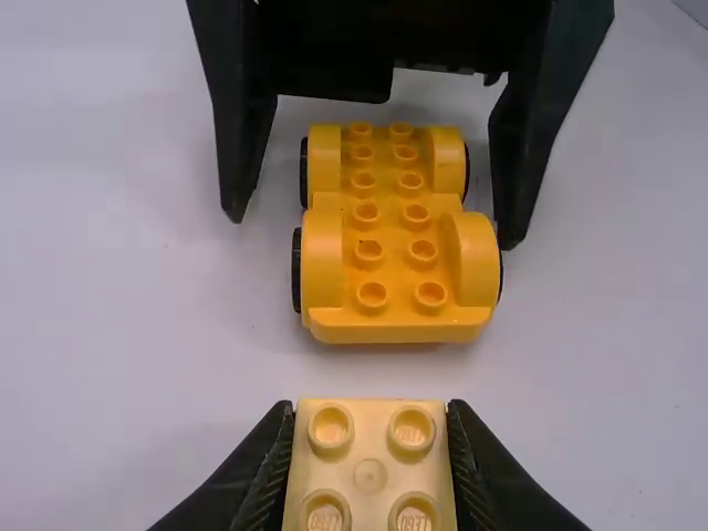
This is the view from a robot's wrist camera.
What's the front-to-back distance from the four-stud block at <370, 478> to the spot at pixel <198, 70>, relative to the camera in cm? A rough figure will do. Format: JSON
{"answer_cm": 16}
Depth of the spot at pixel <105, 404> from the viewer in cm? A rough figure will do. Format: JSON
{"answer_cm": 12}
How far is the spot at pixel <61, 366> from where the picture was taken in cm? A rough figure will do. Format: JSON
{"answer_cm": 13}
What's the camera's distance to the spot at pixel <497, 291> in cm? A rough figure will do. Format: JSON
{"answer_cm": 12}
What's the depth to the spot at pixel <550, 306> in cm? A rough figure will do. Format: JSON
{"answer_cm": 15}
